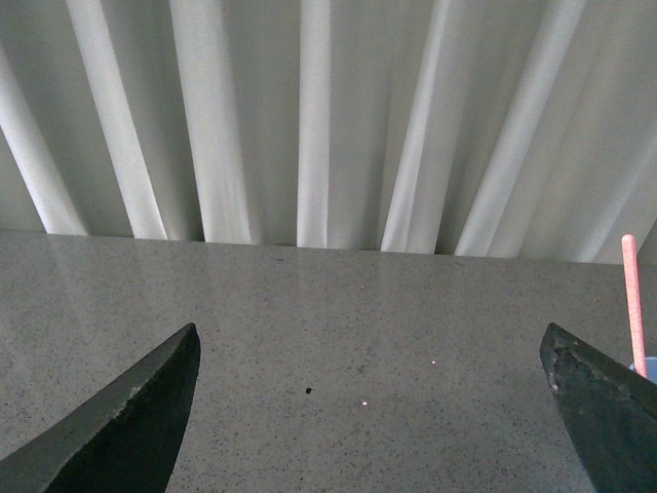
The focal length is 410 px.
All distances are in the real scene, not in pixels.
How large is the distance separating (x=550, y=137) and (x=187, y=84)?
481 millimetres

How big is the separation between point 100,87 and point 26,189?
255mm

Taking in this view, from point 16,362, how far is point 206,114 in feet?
1.19

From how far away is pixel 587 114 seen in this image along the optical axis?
538 mm

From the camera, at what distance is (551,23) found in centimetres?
45.1

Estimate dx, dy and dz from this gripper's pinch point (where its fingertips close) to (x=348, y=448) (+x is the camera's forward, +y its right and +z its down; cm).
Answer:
(26.7, 0.9, 15.5)

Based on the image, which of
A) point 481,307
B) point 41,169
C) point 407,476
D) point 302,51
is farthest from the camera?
point 41,169

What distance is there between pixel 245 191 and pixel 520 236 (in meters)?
0.43

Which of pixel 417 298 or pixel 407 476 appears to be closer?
pixel 407 476

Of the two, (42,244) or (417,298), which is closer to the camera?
(417,298)

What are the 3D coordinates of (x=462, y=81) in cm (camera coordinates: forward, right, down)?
(49.5, 16.3, -20.8)

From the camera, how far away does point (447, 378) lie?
17.25 inches

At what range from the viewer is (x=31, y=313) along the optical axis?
0.51 m

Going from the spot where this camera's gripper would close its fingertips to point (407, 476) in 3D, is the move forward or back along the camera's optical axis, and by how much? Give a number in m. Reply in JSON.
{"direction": "forward", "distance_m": 0.247}

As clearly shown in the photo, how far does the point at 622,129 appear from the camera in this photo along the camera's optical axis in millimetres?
540

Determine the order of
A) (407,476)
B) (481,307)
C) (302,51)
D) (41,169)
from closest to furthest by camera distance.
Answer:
(407,476) → (302,51) → (481,307) → (41,169)

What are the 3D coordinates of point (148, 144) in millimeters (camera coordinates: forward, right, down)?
(568, -251, -151)

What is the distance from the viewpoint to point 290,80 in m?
0.54

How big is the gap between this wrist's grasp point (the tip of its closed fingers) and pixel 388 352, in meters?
0.38

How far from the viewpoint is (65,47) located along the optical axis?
532 mm

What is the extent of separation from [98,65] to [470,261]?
579 millimetres

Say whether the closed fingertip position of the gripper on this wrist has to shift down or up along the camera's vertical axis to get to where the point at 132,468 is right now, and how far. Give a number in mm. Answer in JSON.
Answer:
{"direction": "down", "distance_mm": 17}

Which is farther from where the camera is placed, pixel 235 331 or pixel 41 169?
pixel 41 169

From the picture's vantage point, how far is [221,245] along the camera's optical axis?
65.2cm

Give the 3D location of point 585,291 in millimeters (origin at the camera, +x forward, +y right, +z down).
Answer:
(579, 367, 55)

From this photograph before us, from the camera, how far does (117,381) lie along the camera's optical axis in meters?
0.08

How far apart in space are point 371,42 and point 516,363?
0.42 m
